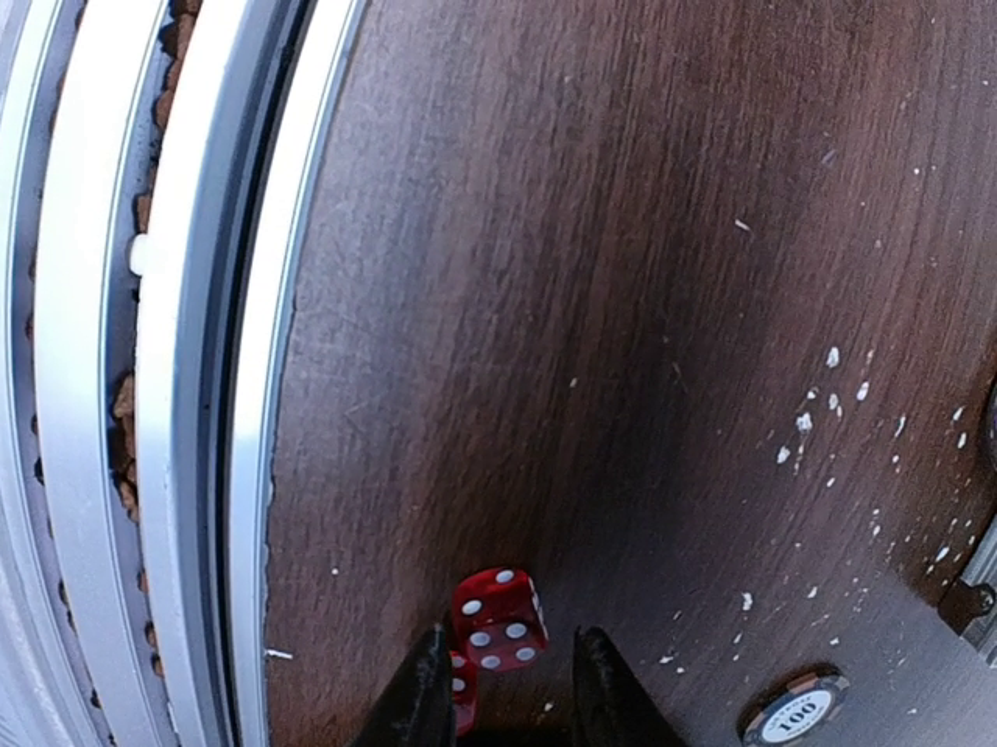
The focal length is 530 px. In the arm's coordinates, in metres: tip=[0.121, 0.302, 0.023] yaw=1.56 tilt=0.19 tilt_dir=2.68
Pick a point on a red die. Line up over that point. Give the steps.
Red die: at (500, 629)
Spot straight below the gripper: (511, 628)
Error right in the picture ~ -0.002 m
Error up in the picture ~ 0.000 m
Picture right, in the arm's axes = (cos(yaw), sin(yaw)) = (cos(1.56), sin(1.56)) = (0.011, 1.000)
Picture up, in the arm's axes = (-sin(yaw), cos(yaw)) = (-1.000, 0.011)
Move = error right * picture right + error up * picture up = -0.002 * (0.011, 1.000) + 0.000 * (-1.000, 0.011) = (0.000, -0.002) m
Goal = tip + move = (0.121, 0.302) + (0.000, -0.002) = (0.121, 0.300) m
Length of the move = sqrt(0.000**2 + (-0.002)**2) = 0.002 m
Lined up already (within 0.02 m)? 0.002 < 0.02, so yes
